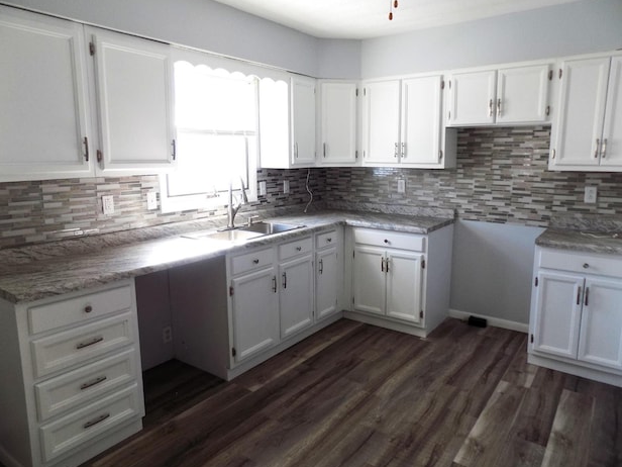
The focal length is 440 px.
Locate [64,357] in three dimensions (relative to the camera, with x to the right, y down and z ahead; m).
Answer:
(-1.09, 0.55, 1.98)

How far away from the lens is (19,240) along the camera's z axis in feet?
7.52

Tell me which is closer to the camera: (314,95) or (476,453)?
(476,453)

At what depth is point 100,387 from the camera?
2136mm

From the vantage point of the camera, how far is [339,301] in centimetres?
380

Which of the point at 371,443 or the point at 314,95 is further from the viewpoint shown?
the point at 314,95

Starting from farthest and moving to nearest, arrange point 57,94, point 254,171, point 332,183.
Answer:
1. point 332,183
2. point 254,171
3. point 57,94

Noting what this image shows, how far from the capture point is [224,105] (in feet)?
11.1

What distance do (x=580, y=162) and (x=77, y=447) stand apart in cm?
331

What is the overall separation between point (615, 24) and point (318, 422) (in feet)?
9.95

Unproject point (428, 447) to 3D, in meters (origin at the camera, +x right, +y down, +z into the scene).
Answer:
(0.59, 1.07, 2.23)

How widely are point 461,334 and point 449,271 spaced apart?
542mm

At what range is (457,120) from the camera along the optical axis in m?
3.36

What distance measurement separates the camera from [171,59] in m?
2.62

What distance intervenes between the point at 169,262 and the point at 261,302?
84cm

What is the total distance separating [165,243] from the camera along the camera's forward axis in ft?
9.18

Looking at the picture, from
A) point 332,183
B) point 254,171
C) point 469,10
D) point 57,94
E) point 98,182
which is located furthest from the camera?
point 332,183

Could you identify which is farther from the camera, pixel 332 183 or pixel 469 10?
pixel 332 183

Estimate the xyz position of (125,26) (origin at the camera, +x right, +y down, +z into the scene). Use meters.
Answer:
(-0.99, -1.10, 2.38)

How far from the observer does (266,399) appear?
266 cm

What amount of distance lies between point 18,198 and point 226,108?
160cm

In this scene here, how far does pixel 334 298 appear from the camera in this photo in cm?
372

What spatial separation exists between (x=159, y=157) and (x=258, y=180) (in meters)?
1.21
